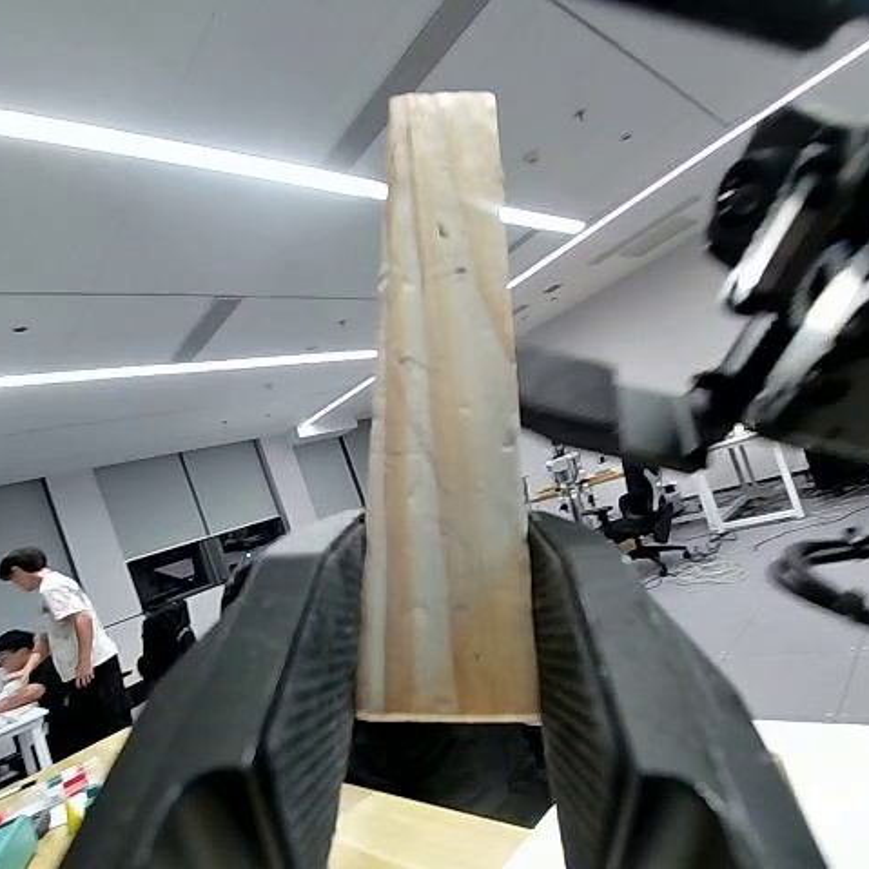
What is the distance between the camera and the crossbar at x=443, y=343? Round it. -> about 4 in
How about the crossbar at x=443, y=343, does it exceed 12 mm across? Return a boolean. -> true
